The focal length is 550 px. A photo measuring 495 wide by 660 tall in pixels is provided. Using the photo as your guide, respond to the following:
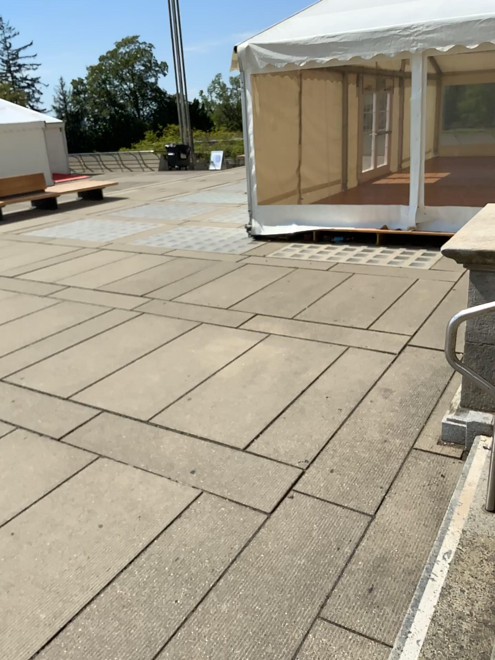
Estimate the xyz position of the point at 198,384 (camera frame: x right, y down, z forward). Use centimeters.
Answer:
(-35, 45, 403)

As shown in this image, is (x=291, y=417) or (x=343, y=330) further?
(x=343, y=330)

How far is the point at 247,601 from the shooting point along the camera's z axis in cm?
221

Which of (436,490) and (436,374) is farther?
(436,374)

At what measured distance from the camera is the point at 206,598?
2230mm

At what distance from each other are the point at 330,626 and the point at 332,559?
0.34m

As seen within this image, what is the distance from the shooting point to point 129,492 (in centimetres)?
292

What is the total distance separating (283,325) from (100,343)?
1.64 metres

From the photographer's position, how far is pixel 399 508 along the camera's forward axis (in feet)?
8.72

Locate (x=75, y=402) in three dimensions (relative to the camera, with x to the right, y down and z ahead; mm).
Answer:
(-1216, 563, 3922)

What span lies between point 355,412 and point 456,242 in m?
1.30

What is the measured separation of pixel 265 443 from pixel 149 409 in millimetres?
910

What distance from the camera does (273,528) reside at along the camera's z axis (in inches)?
102

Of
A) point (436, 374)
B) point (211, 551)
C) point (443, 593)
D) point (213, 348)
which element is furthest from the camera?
point (213, 348)

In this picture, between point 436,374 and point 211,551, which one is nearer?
point 211,551

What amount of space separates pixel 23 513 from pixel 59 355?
6.84 ft

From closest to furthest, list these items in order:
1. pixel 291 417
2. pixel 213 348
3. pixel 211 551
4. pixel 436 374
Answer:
1. pixel 211 551
2. pixel 291 417
3. pixel 436 374
4. pixel 213 348

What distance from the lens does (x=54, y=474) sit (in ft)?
10.2

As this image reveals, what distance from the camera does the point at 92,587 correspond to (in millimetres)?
2311

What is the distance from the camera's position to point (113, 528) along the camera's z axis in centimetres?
265

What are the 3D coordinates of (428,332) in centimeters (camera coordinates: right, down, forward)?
(153, 8, 466)

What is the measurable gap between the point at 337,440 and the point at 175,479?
96cm

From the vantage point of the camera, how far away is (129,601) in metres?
2.24
